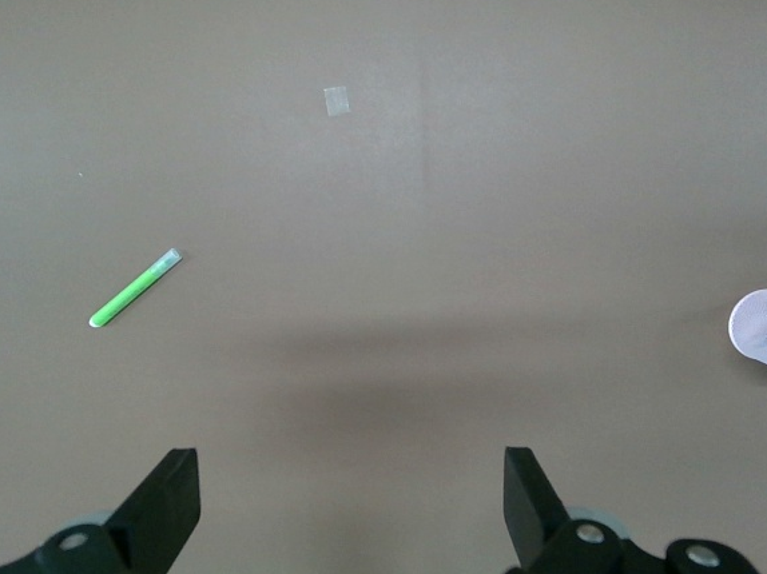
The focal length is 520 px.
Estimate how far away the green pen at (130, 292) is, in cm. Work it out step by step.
Real span ≈ 13.3 cm
Edge pixels: (91, 326), (177, 252)
Apparent span = √((177 - 91)² + (326 - 252)²) = 113 px
Depth = focal length · real span / apparent span = 520 · 13.3 / 113 = 61.2 cm
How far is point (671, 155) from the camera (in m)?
0.561
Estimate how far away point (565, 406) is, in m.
0.595
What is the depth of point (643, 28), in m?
0.547
